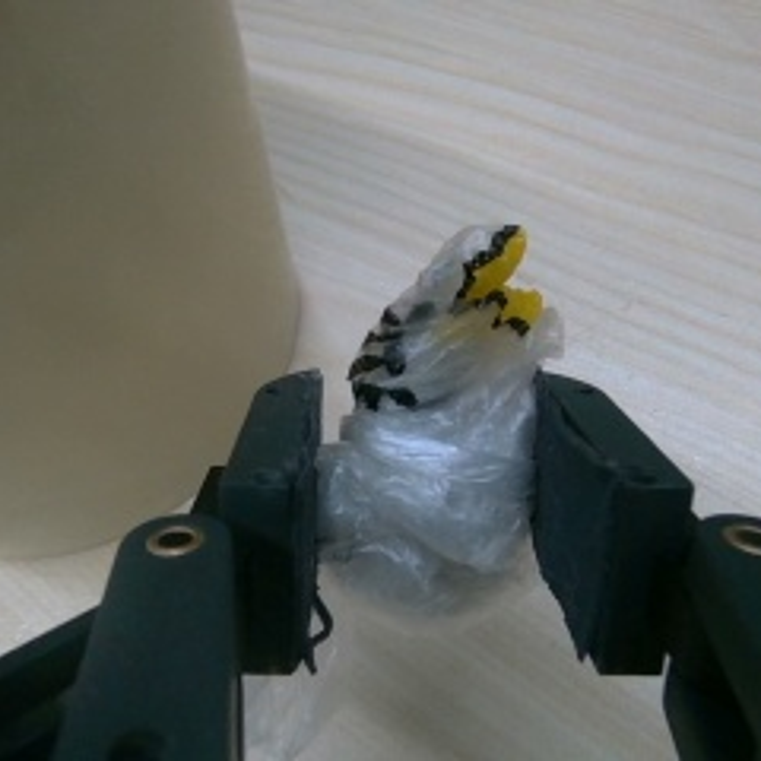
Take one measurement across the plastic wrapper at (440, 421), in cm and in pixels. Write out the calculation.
Real size ≈ 2.6 cm
Edges: (355, 410), (530, 434)
Size in pixels = √((530 − 355)² + (434 − 410)²) = 177 px
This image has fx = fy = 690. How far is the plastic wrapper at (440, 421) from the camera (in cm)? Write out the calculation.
Distance from the camera = focal length × real size / size in pixels = 690 × 2.6 / 177 = 10.1 cm
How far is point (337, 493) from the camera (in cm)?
9.6
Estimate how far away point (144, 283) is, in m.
0.124
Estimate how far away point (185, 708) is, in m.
0.050
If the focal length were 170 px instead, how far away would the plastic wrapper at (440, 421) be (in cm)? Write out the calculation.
Distance from the camera = focal length × real size / size in pixels = 170 × 2.6 / 177 = 2.5 cm
